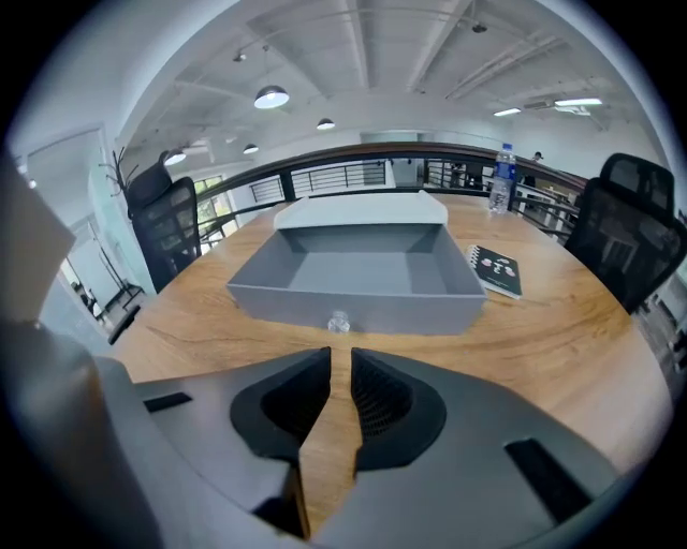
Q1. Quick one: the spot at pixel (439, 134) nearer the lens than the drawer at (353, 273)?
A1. No.

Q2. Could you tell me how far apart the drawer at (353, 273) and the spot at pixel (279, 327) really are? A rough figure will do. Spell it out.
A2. One hundred fourteen millimetres.

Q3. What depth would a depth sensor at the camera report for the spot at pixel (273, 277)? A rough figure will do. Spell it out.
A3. Two hundred four millimetres.

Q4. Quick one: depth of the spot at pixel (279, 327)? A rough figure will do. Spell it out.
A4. One hundred sixty-five millimetres.

